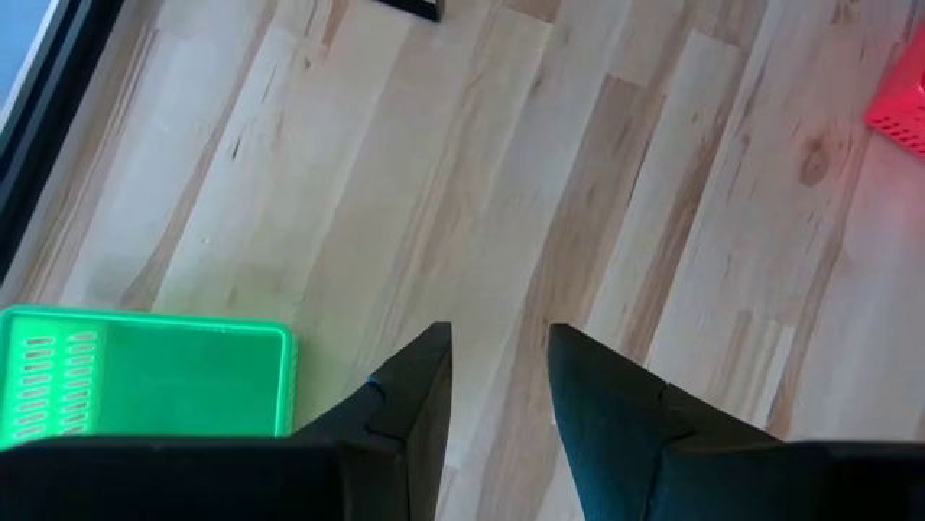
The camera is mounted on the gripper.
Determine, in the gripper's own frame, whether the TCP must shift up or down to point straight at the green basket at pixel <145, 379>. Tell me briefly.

It's down.

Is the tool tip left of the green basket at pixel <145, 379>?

No.

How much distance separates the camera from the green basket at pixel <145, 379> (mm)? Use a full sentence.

The scene depth at the green basket at pixel <145, 379> is 298 millimeters.

